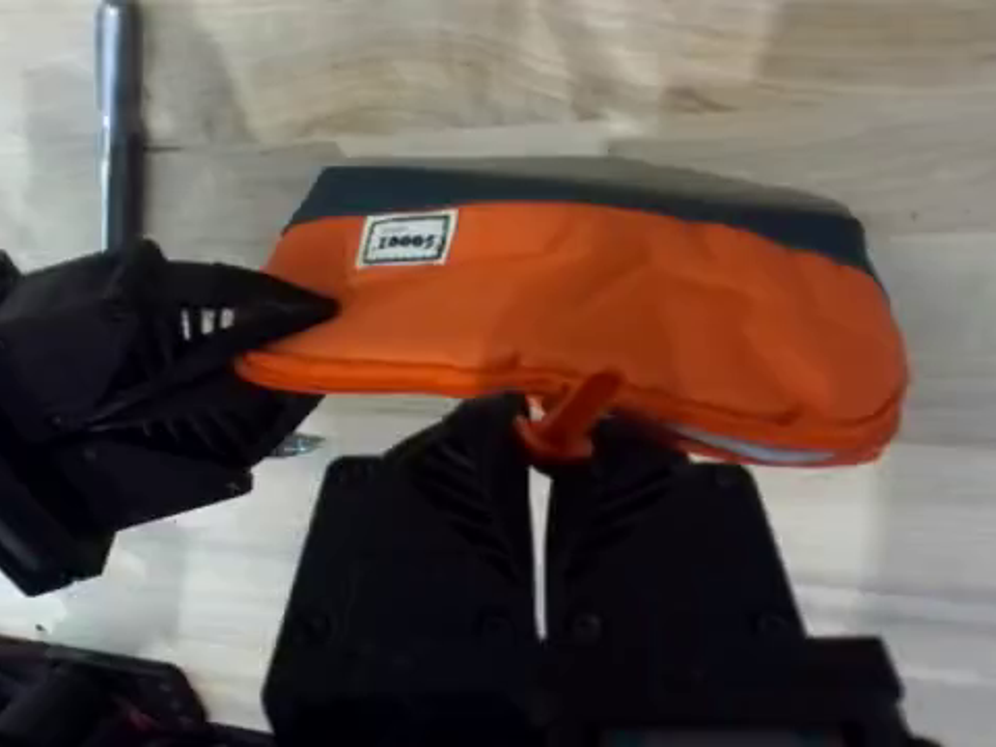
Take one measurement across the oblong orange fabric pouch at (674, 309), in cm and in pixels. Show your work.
True size ≈ 20.6 cm
Opposite edges: (277, 248), (902, 345)
Size in the image = √((902 − 277)² + (345 − 248)²) = 632 px
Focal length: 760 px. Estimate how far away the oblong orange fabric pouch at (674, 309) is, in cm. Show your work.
Distance from the camera = focal length × true size / size in the image = 760 × 20.6 / 632 = 24.8 cm
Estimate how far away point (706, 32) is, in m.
0.241
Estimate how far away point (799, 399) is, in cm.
20.9
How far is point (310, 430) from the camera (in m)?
0.389
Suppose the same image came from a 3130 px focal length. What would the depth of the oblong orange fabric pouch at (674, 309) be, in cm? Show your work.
Distance from the camera = focal length × true size / size in the image = 3130 × 20.6 / 632 = 102.0 cm
